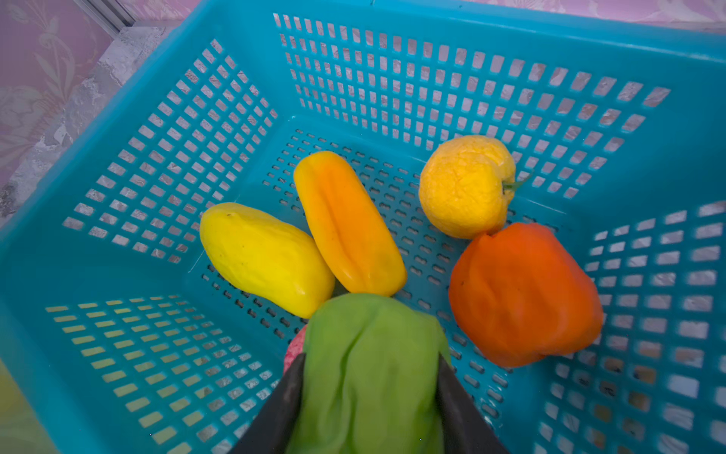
> If I slice the image with a vertical cut through the gripper, which piece, right or left, would contain the long yellow fruit at [267, 260]?
Left.
> As the wrist camera sees it, which direction, left or right, brings the gripper toward contact with the long yellow fruit at [267, 260]?
Left.
> Moving your eyes downward from the top of the picture, which do you hit first: the long yellow fruit at [267, 260] or the green fruit at [369, 377]?
The long yellow fruit.
